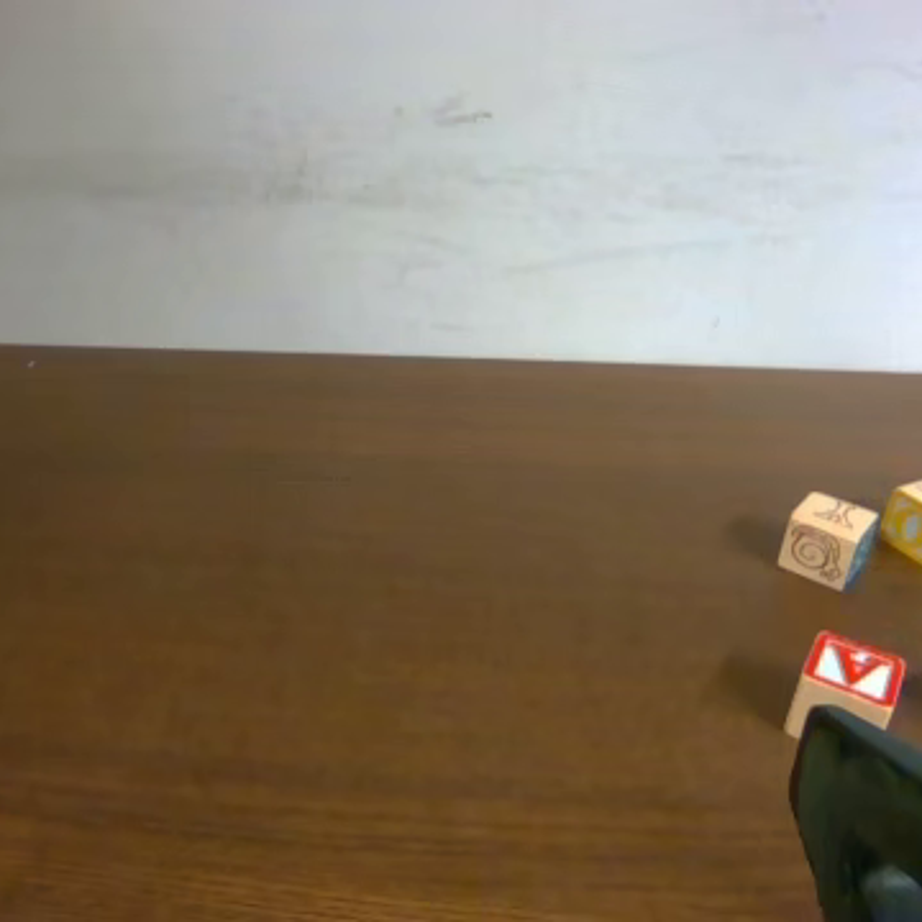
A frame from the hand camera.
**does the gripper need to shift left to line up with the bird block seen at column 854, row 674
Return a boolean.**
False

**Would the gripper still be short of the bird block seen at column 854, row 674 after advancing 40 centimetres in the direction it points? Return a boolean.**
False

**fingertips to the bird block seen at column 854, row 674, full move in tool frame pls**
16.6 centimetres right, 12.6 centimetres down, 16.2 centimetres forward

